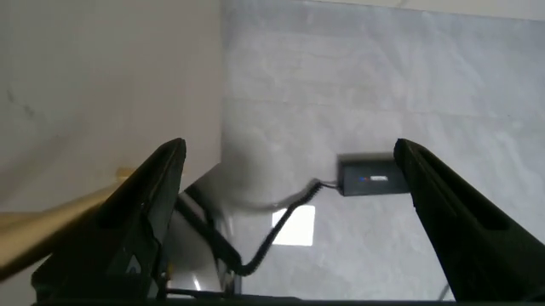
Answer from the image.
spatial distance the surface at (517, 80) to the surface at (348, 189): 59.3 cm
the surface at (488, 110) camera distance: 82.1 cm
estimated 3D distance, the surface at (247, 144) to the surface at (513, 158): 79.9 cm
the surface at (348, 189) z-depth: 76.6 cm
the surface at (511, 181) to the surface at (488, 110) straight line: 23.1 cm
